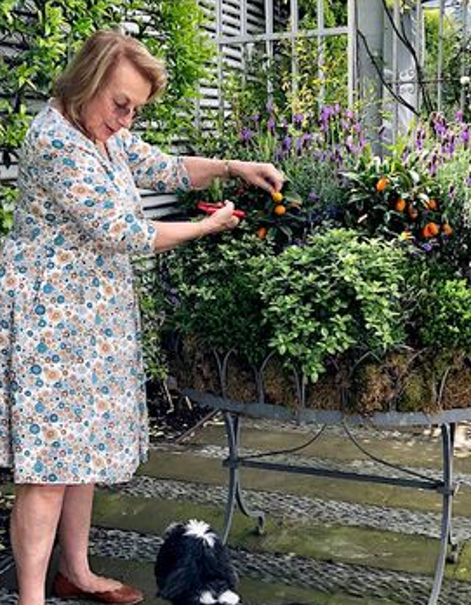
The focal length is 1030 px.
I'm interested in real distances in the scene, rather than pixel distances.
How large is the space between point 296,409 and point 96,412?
0.55 m

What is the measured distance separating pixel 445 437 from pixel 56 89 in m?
1.48

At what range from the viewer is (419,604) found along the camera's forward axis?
3110 mm

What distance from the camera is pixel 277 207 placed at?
9.95 ft

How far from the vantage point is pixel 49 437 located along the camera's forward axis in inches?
106

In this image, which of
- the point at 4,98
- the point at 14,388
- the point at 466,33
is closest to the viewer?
the point at 14,388

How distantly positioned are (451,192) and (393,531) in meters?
1.27

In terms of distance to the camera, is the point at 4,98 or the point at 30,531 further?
the point at 4,98

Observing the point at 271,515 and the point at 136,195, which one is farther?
the point at 271,515

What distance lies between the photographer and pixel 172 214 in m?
5.52

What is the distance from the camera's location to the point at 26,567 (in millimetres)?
2724

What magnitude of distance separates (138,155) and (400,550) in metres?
1.58

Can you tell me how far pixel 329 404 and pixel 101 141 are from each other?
0.94m

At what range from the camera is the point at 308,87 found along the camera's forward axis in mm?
5718

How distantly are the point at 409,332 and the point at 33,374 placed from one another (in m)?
1.02

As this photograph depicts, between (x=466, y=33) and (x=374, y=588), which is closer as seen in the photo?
(x=374, y=588)

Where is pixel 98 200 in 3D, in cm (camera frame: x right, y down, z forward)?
(-34, -25, 254)

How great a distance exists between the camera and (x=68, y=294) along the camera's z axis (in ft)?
8.87

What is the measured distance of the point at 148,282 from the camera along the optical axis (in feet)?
13.6

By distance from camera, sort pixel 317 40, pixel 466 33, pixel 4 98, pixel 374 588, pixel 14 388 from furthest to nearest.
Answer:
1. pixel 466 33
2. pixel 317 40
3. pixel 4 98
4. pixel 374 588
5. pixel 14 388

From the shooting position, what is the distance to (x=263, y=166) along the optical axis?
2999 mm

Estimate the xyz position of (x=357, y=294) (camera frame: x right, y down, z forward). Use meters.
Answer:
(0.31, -0.02, 2.71)

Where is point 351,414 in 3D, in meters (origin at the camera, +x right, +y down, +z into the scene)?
(0.31, 0.30, 2.83)
